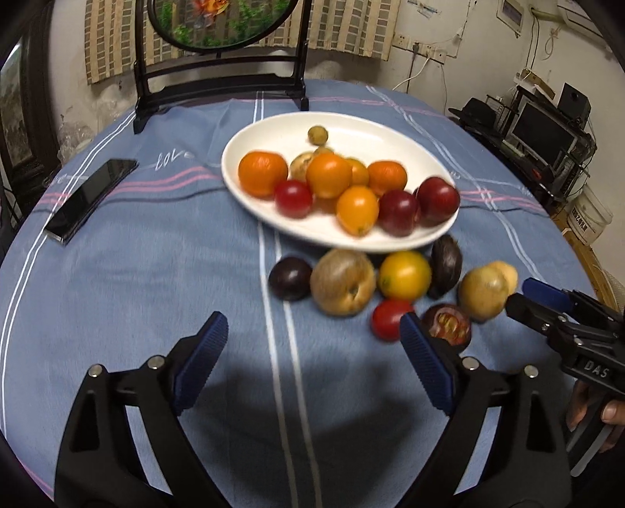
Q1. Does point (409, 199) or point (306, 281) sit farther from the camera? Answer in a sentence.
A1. Point (409, 199) is deeper.

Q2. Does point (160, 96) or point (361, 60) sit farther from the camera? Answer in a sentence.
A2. Point (361, 60) is deeper.

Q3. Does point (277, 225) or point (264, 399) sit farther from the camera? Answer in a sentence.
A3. Point (277, 225) is deeper.

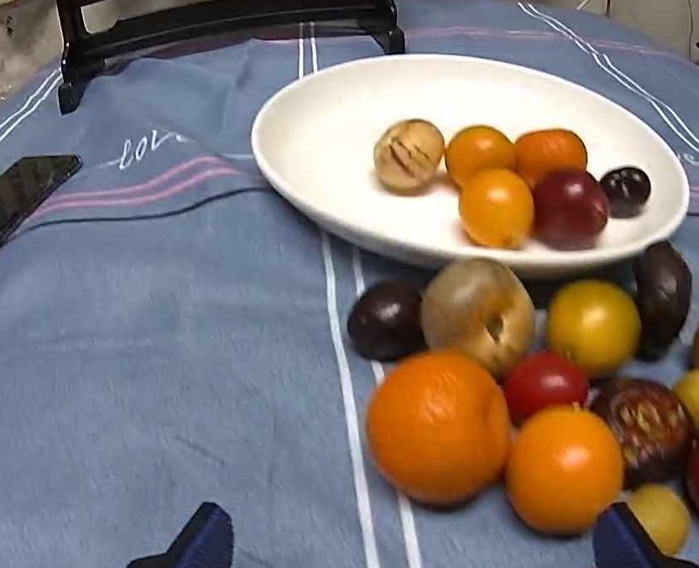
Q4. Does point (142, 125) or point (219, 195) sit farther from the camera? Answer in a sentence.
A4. Point (142, 125) is deeper.

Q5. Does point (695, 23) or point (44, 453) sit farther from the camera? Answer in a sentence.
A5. Point (695, 23) is deeper.

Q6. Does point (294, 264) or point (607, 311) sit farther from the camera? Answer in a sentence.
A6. Point (294, 264) is deeper.

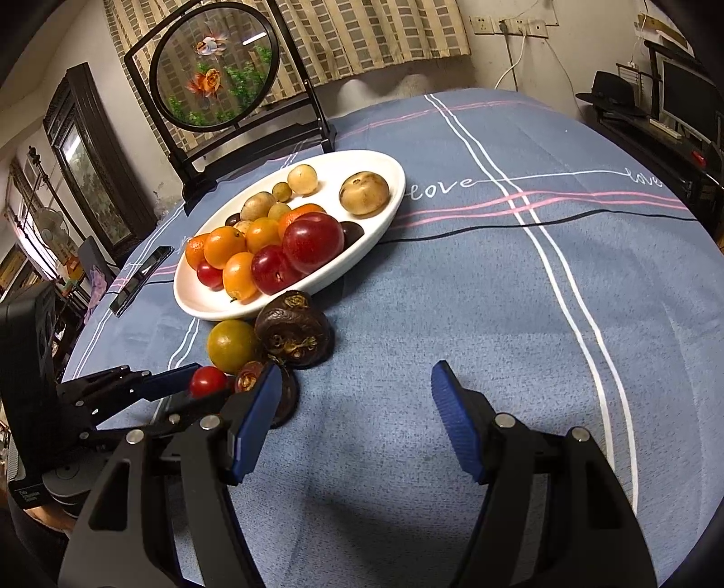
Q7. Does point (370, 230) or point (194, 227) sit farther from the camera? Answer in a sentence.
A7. Point (194, 227) is deeper.

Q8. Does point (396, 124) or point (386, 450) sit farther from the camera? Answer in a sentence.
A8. Point (396, 124) is deeper.

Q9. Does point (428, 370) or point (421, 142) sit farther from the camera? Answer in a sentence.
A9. Point (421, 142) is deeper.

